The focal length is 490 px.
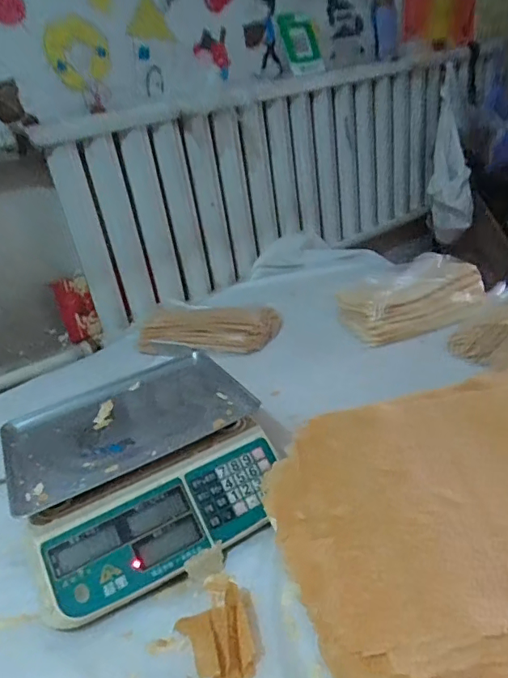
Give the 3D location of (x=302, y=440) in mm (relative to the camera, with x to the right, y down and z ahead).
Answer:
(59, 125, 603)

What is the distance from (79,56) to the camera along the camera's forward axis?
1.062m

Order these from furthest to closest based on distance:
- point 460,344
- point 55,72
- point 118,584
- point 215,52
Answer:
point 215,52 → point 55,72 → point 460,344 → point 118,584

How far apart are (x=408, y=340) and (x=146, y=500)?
635 millimetres

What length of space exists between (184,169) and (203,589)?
38.15 inches

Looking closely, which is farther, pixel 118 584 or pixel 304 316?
pixel 304 316

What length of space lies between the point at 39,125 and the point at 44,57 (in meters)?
0.144

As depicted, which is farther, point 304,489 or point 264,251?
point 264,251

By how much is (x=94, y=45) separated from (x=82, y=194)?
320mm

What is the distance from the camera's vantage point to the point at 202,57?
1.185m

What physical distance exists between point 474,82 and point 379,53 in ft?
2.350

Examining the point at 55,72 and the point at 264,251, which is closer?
the point at 55,72

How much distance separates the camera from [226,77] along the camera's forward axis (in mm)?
1207

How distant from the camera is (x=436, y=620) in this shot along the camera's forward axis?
1.240 ft

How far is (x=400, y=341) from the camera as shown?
99.8 cm

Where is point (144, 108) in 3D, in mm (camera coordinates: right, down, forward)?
(-257, -543, 1149)

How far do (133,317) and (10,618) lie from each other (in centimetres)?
77.0

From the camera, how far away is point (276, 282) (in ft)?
4.494

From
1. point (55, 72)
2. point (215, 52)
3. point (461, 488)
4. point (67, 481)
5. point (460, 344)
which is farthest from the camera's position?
point (215, 52)

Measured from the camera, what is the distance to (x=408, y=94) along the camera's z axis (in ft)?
5.019

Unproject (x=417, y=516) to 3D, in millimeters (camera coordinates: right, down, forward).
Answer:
(153, 166, 456)

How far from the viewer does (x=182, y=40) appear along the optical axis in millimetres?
1148

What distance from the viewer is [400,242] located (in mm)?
1668
